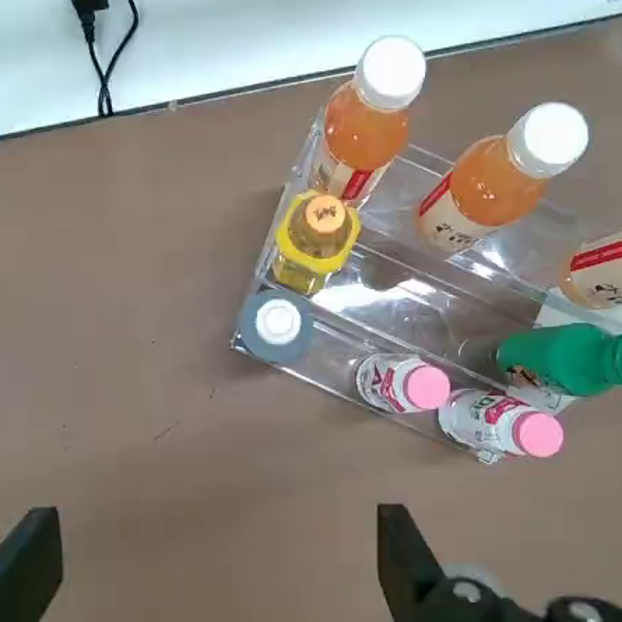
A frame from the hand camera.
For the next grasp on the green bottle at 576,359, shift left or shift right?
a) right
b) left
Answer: a)
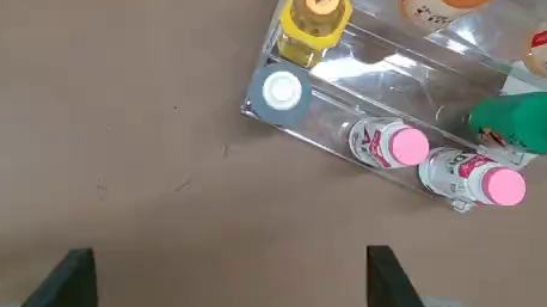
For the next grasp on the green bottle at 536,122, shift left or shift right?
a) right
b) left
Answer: a)
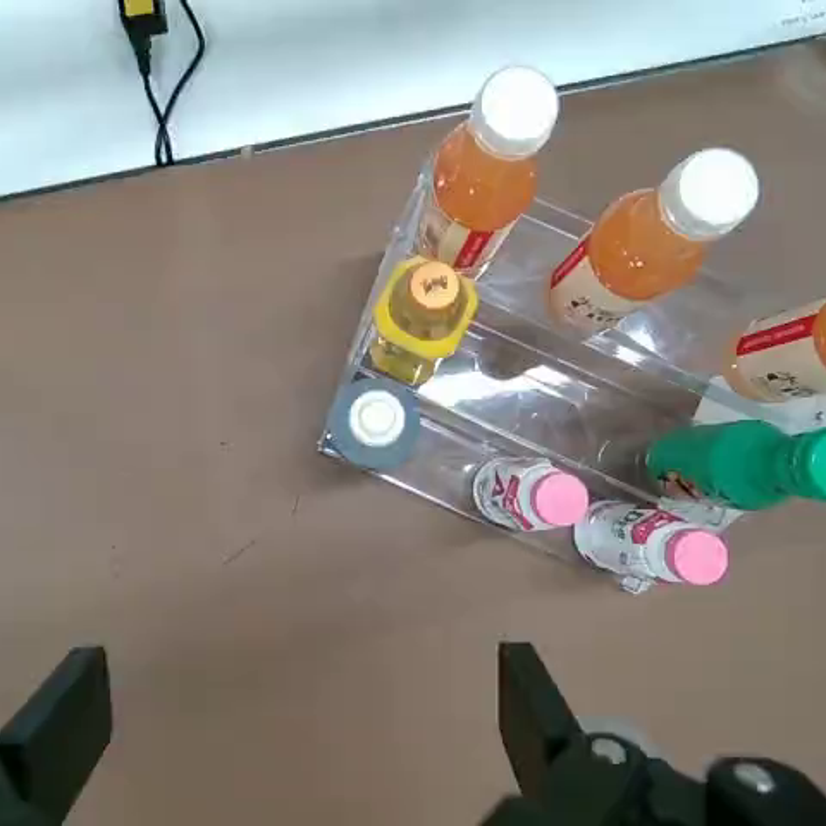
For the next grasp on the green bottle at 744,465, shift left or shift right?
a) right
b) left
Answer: a)
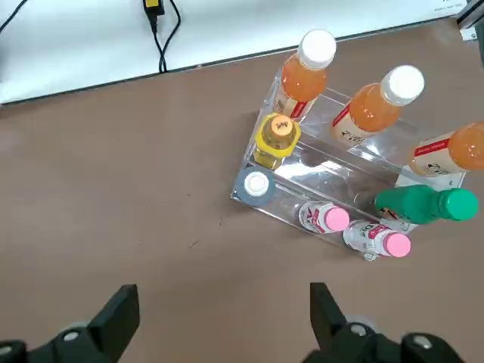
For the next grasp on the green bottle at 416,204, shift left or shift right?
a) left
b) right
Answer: b)
